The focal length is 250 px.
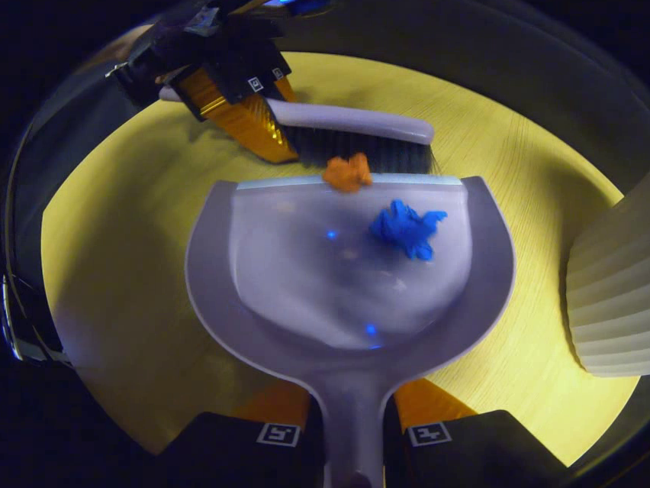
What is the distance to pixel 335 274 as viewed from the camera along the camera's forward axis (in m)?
0.149

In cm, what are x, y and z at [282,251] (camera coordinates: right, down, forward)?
(-2.8, 0.5, 15.9)

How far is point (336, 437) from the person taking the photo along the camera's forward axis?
0.067 metres

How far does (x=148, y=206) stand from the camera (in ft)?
0.826

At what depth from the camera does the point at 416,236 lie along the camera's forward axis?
0.147m

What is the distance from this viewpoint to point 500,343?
5.59 inches

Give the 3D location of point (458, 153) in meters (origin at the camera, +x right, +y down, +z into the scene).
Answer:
(0.156, -0.127, 0.242)

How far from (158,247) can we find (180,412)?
19.1 centimetres

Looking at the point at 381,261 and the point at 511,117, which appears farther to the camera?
the point at 511,117

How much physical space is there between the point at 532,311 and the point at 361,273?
165 millimetres

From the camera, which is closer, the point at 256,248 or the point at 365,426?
the point at 365,426

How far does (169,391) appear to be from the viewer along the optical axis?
15.1 centimetres

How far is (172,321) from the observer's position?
184 millimetres

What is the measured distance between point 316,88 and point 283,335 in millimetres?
416

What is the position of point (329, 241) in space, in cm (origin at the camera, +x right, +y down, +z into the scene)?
(0.3, -0.2, 15.8)

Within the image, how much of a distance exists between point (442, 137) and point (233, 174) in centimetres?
25.6

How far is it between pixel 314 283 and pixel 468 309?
0.305ft

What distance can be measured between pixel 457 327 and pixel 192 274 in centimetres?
14.9

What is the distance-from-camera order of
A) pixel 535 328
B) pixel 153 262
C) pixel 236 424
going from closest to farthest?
1. pixel 236 424
2. pixel 535 328
3. pixel 153 262

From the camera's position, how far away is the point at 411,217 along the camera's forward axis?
15.2cm

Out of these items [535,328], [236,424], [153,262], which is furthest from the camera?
[153,262]

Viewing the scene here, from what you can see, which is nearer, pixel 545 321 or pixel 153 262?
pixel 545 321

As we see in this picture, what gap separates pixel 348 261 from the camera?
15.1 centimetres
